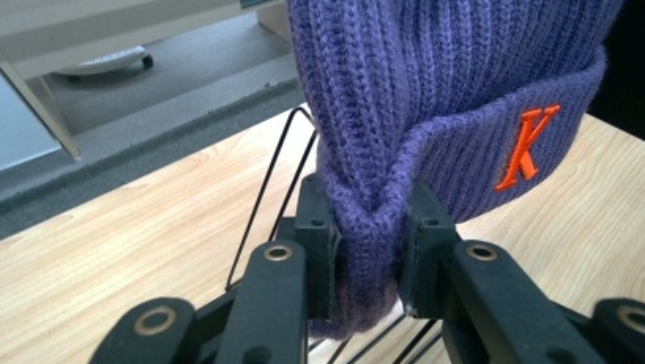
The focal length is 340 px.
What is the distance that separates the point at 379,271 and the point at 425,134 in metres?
0.038

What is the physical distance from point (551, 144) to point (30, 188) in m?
1.497

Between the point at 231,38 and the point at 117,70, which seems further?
the point at 231,38

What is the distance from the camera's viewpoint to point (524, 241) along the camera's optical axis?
369mm

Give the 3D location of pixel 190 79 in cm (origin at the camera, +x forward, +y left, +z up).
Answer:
(158.4, 61.7, 47.9)

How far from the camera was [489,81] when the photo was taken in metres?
0.093

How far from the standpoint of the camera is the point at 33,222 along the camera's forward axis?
1.086 metres

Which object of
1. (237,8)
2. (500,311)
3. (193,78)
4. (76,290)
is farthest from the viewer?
(193,78)

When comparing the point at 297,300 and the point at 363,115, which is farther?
the point at 363,115

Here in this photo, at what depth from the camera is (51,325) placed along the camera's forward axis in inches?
12.18

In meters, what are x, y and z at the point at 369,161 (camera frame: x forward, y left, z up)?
(0.084, -0.012, 0.005)

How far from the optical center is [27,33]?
3.193ft

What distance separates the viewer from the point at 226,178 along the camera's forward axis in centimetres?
42.8

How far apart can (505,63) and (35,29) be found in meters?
1.314

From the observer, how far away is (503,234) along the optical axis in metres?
0.374

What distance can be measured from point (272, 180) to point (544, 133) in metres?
0.338

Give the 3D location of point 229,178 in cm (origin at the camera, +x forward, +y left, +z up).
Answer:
(42.8, 11.6, 0.4)

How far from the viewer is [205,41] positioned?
1.820m

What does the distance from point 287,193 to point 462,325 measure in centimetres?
34.4

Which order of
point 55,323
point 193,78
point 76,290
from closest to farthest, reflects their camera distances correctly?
1. point 55,323
2. point 76,290
3. point 193,78

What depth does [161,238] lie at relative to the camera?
37.0 cm

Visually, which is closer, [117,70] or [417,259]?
[417,259]

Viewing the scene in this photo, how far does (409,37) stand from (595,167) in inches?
19.48
